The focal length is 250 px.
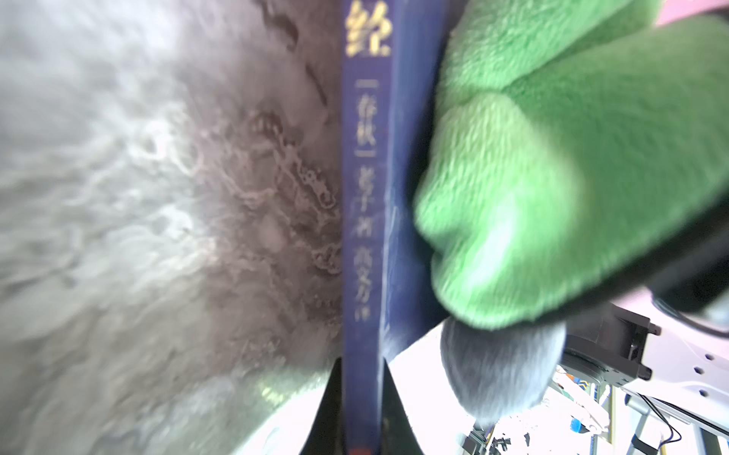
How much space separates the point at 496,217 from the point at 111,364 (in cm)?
9.2

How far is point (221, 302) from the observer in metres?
0.063

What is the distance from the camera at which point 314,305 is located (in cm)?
8.8

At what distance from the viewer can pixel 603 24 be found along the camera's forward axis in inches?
2.46

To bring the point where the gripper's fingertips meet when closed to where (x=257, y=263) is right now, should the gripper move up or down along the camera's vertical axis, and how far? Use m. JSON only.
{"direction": "up", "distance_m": 0.041}

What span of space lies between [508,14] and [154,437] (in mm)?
126

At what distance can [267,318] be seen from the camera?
7.4cm

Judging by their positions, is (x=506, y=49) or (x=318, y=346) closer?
(x=506, y=49)

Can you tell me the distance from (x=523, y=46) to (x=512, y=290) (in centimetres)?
6.4

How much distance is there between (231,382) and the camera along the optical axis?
0.234ft

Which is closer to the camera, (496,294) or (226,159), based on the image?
(226,159)

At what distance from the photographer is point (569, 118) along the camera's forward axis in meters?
0.064

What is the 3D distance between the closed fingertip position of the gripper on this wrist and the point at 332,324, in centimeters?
1.9

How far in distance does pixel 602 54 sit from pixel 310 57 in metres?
0.071

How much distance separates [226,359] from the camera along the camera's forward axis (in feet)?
0.224

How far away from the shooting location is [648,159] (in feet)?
0.183

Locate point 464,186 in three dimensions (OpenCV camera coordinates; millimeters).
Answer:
(27, -9, 68)

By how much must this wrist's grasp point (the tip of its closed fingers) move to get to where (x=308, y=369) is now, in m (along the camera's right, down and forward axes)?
(-0.020, 0.001, 0.000)

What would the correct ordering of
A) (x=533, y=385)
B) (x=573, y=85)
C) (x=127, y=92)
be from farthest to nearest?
(x=533, y=385), (x=573, y=85), (x=127, y=92)

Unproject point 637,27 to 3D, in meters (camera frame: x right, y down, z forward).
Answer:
(0.066, -0.044, 0.061)

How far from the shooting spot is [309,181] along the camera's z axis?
0.072 metres

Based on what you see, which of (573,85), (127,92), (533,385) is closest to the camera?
(127,92)

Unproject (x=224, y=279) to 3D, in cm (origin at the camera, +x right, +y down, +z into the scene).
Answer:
(-3.3, 1.3, 6.2)

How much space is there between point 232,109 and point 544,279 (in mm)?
90

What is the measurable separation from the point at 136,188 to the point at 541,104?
0.093 meters

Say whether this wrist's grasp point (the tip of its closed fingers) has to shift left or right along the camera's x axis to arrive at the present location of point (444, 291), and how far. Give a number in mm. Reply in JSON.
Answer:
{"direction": "right", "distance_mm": 27}
